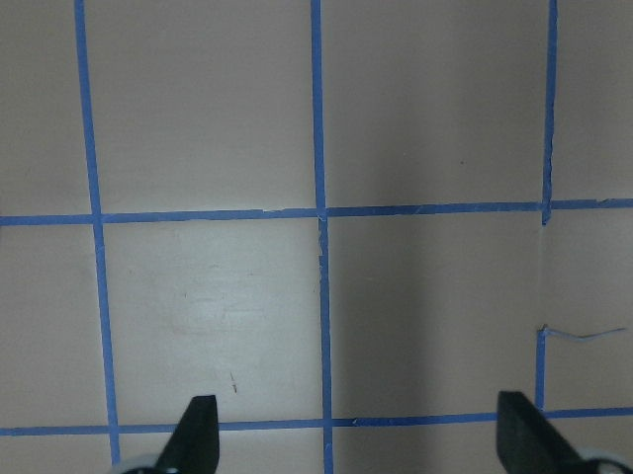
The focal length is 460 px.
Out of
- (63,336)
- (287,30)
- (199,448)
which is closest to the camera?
(199,448)

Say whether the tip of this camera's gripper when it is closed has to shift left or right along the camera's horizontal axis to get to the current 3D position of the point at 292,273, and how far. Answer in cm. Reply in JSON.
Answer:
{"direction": "left", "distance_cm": 4.2}

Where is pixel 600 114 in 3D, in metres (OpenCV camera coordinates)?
(0.299, -0.133, 0.485)

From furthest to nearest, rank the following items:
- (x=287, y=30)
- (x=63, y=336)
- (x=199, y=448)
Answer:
(x=63, y=336) → (x=287, y=30) → (x=199, y=448)

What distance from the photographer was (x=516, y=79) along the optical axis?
0.479m

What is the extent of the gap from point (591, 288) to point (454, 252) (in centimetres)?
16.0

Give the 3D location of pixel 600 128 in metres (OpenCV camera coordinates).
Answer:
(0.300, -0.117, 0.487)

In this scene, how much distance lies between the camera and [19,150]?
1.575 feet

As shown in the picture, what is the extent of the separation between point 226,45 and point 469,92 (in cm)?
25.6

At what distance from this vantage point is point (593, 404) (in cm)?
52.3

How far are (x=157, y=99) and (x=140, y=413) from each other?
0.346m

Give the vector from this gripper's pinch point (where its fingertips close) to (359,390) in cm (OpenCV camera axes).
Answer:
(3.3, 11.4, 35.7)

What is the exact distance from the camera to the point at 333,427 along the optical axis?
0.521 metres

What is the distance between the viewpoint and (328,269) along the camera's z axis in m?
0.500

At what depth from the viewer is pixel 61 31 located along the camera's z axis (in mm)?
466

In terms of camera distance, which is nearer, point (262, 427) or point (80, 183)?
point (80, 183)

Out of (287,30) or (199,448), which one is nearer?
(199,448)

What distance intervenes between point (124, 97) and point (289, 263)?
0.800 ft

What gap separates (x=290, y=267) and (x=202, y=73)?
222 millimetres

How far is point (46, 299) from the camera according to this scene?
0.499m

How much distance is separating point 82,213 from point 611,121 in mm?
572

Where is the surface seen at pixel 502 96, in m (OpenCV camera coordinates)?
(0.193, -0.150, 0.481)

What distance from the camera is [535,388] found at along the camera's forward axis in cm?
52.0

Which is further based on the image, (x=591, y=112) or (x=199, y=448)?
(x=591, y=112)

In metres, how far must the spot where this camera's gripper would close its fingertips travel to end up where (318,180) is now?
0.349

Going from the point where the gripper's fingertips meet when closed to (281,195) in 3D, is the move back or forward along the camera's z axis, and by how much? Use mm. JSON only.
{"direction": "forward", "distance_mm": 329}

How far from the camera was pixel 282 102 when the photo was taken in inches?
18.83
